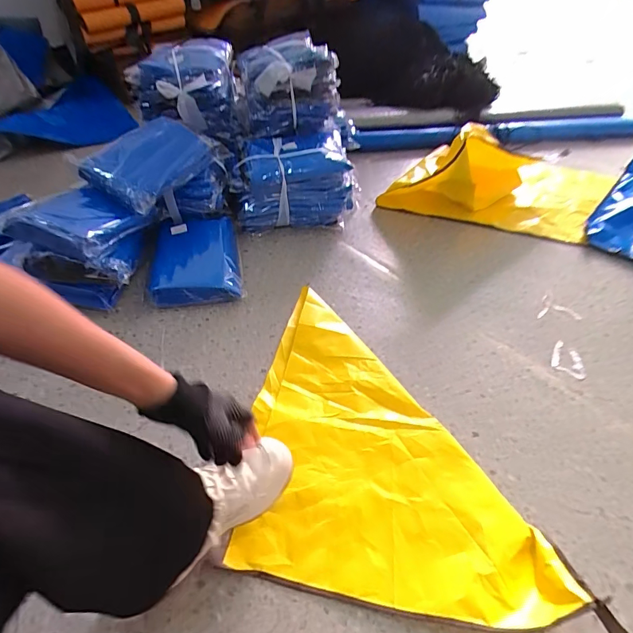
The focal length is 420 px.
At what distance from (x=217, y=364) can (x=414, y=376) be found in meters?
0.398

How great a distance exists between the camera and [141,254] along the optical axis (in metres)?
1.001

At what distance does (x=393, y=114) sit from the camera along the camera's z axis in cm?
162.7

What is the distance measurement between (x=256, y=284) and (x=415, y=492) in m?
0.604

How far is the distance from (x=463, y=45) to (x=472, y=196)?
5.456 ft

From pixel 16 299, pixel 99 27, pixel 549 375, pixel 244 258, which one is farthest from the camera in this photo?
pixel 99 27

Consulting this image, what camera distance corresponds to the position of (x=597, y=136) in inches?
64.66

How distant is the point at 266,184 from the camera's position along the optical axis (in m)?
1.116

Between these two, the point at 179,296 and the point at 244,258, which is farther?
the point at 244,258

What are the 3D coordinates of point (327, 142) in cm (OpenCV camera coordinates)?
(3.2, -50.5, 122.1)

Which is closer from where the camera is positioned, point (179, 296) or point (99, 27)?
point (179, 296)

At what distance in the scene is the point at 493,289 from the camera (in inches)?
41.36

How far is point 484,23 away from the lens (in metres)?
2.327

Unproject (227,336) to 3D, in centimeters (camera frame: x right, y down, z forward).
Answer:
(-19.1, 4.4, 90.3)

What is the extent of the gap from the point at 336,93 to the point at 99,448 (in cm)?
114.7

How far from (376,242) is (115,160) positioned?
68.9 cm

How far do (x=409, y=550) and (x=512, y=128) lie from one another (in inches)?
63.91

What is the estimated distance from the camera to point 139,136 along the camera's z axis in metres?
1.047

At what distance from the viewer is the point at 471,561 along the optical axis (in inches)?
23.28

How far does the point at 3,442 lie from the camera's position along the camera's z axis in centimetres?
29.5

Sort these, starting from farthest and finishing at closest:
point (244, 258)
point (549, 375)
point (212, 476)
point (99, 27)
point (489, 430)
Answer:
point (99, 27) > point (244, 258) > point (549, 375) > point (489, 430) > point (212, 476)

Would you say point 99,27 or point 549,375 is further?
point 99,27

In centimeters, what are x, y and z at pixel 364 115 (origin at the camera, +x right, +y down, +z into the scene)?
(19.5, -81.0, 169.6)
